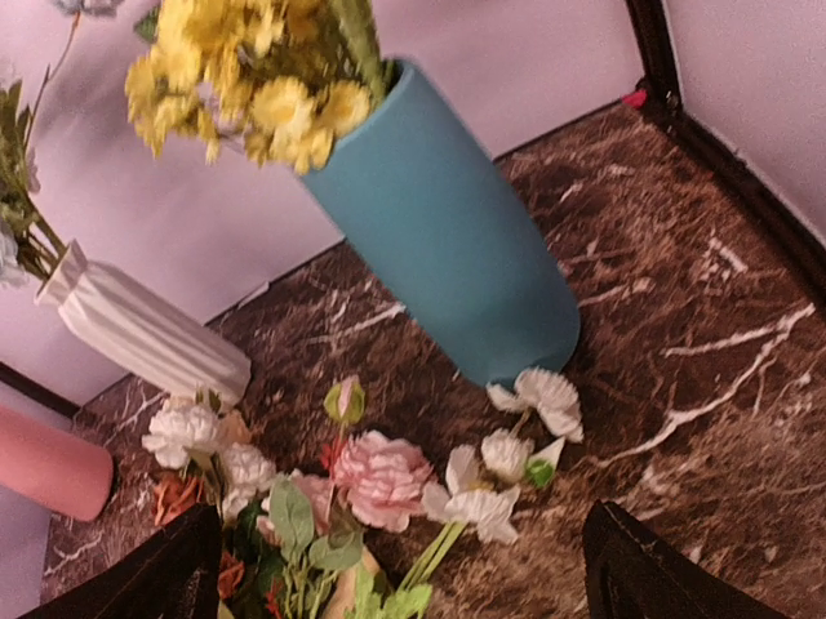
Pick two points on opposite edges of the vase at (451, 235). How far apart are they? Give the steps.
Physical size ~ 8.0 cm
Endpoints: (386, 286), (512, 189)
Apparent size = sqrt((512 - 386)**2 + (286 - 189)**2) = 159 px
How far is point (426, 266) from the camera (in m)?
0.202
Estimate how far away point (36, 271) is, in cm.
29.1
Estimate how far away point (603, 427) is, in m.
0.253
